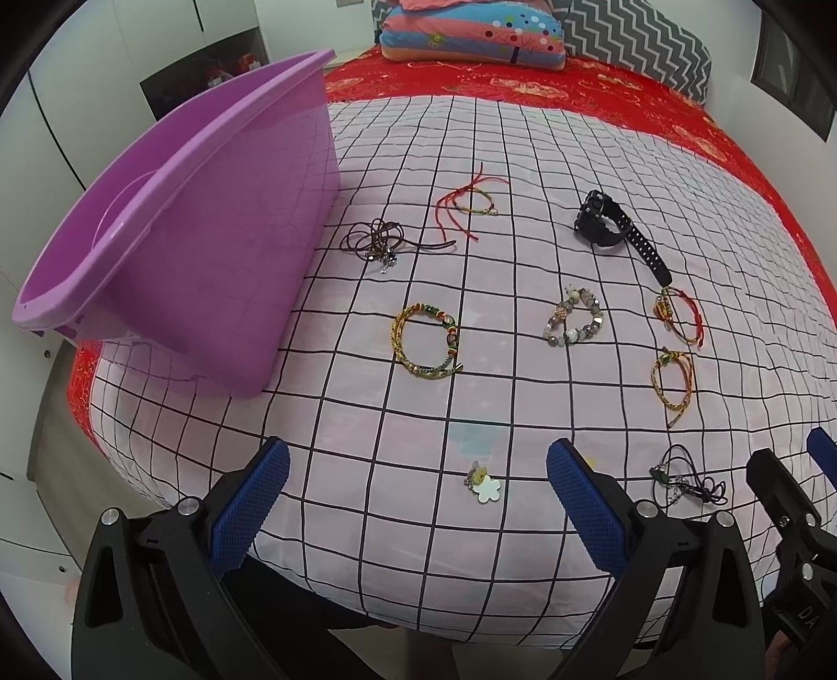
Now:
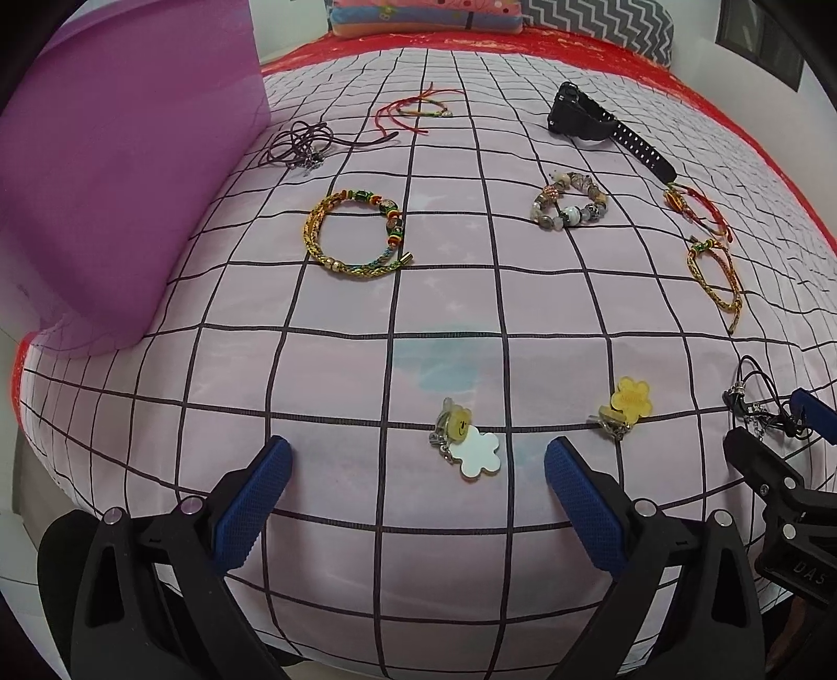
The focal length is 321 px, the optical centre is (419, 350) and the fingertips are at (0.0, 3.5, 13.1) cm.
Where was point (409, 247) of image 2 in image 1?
[461, 357]
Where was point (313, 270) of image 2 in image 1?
[398, 368]
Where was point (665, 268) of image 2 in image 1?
[630, 378]
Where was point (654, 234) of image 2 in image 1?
[631, 349]
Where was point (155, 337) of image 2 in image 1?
[275, 394]
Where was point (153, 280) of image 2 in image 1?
[269, 348]
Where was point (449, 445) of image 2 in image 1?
[473, 485]
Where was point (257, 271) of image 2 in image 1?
[359, 362]
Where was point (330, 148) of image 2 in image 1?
[401, 245]
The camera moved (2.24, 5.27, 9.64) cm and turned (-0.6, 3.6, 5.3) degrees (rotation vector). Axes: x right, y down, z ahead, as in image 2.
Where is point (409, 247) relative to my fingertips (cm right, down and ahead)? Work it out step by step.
Match in image 1: (461, 357)
Lens distortion: small
Corrected for the turn = (461, 357) rotated by (0.6, -3.6, -5.3) degrees = (441, 351)
Disparity in y = 351 - 247 = 104 px
Pixels from centre = 351 - 350 = 1 px
Depth = (focal length × move down - pixels from centre × move ahead) / disparity = (321 × 5.27 - 1 × 9.64) / 104 = (1691.67 - 9.64) / 104 = 1682.03 / 104 = 16.2 cm
Right of the camera ≈ -0.5 cm
Down from the camera ≈ -5.4 cm
From the fingertips = (right, down, depth) - fingertips = (-0.5, -5.4, 16.2) - (0.0, 3.5, 13.1) = (-0.5, -8.9, 3.1) cm
Would closing now pinch that exact spot? no
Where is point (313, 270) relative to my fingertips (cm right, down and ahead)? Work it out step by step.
Match in image 1: (398, 368)
Lens distortion: small
Corrected for the turn = (398, 368) rotated by (0.6, -3.6, -5.3) degrees = (379, 368)
Disparity in y = 368 - 270 = 98 px
Pixels from centre = 368 - 350 = 18 px
Depth = (focal length × move down - pixels from centre × move ahead) / disparity = (321 × 5.27 - 18 × 9.64) / 98 = (1691.67 - 173.52) / 98 = 1518.15 / 98 = 15.5 cm
Right of the camera ≈ -5.4 cm
Down from the camera ≈ -4.1 cm
From the fingertips = (right, down, depth) - fingertips = (-5.4, -4.1, 15.5) - (0.0, 3.5, 13.1) = (-5.4, -7.6, 2.4) cm
Would closing now pinch that exact spot? no
